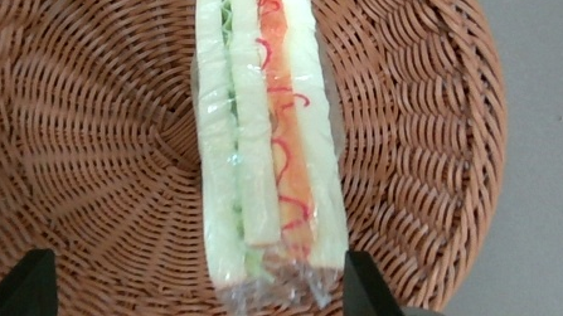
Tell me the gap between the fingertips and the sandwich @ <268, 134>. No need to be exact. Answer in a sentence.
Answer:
From the fingertips, the distance to the sandwich @ <268, 134> comes to 5 centimeters.
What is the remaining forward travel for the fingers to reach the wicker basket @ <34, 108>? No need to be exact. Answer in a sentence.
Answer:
Along the gripper's pointing direction, the wicker basket @ <34, 108> lies ahead of the fingertips by 12 centimeters.
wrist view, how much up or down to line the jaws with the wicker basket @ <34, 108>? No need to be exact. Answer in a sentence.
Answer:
In the gripper frame, the vertical correction needed to align with the wicker basket @ <34, 108> is 3 centimeters up.
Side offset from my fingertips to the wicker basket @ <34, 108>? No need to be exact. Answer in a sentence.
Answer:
The arm's lateral step to align the jaws with the wicker basket @ <34, 108> is 10 centimeters to the left.
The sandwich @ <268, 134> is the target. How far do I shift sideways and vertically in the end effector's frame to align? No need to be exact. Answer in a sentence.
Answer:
The alignment correction needed for the sandwich @ <268, 134> in the gripper frame is 2 centimeters to the right and 4 centimeters up.
